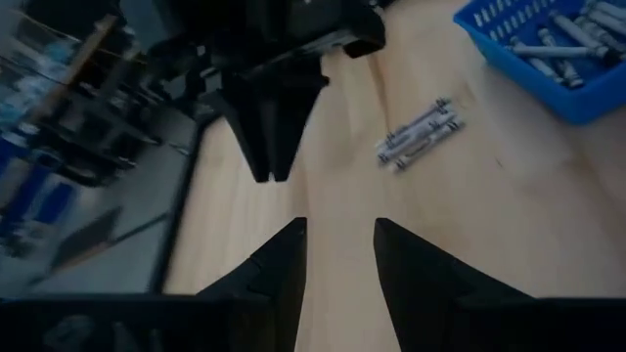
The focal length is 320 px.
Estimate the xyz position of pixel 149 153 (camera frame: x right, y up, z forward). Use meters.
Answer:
(-1.857, 0.291, 3.534)

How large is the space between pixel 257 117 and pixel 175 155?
3071mm

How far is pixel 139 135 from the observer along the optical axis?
3.404 meters

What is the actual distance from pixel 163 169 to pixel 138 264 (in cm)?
98.6

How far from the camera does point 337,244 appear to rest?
32.4 cm

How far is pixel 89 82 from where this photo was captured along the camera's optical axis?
10.680 feet

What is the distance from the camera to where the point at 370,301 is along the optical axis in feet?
0.898

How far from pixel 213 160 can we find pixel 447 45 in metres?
0.426

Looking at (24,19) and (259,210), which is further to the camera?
(24,19)

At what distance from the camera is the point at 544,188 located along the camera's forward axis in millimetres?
234

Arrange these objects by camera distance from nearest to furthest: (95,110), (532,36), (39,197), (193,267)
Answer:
1. (532,36)
2. (193,267)
3. (95,110)
4. (39,197)

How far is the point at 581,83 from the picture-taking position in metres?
0.243

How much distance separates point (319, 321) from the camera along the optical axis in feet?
0.967

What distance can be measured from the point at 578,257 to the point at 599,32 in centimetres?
18.8

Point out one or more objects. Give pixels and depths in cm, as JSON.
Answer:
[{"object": "grey crayons", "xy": [420, 132], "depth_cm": 32.1}]

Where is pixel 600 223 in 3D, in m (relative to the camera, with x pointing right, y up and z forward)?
(0.186, -0.029, 0.204)

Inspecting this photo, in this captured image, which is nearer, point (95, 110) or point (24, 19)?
point (95, 110)

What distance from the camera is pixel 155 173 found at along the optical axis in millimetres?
3131
